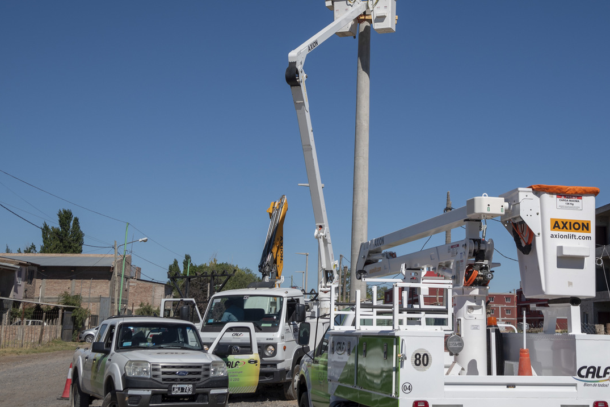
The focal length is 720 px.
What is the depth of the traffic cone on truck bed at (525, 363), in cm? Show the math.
Opposite edges: (525, 347), (525, 376)
Real span ≈ 32.8 cm
Apparent span = 376 - 347 = 29 px
Distance from the camera = focal length × real span / apparent span = 720 × 32.8 / 29 = 814.3 cm
